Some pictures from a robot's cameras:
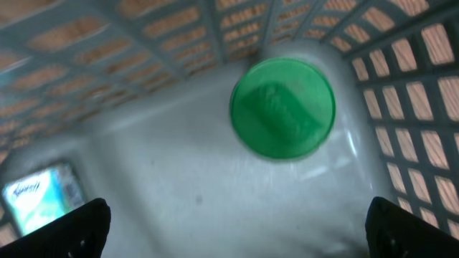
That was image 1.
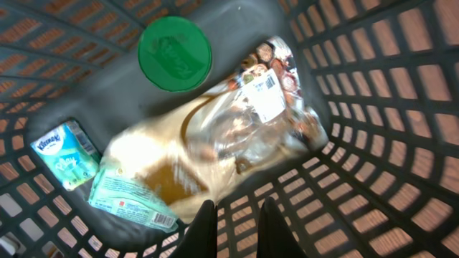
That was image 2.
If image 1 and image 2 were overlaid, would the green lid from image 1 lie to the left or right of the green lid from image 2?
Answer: Right
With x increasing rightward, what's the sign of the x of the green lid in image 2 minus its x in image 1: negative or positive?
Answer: Negative
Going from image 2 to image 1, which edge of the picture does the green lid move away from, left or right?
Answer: Left
